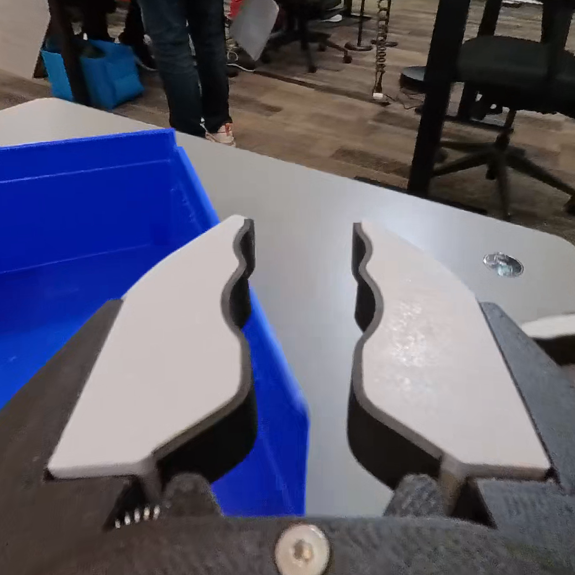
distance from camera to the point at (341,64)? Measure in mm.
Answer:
approximately 3290 mm
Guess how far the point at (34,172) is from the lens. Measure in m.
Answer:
approximately 0.337 m
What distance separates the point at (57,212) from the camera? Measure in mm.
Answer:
approximately 361 mm
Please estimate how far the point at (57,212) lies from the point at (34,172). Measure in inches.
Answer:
approximately 1.4 in
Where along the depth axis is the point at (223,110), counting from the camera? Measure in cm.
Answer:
approximately 200.3 cm
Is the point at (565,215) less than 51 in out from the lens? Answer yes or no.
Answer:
no
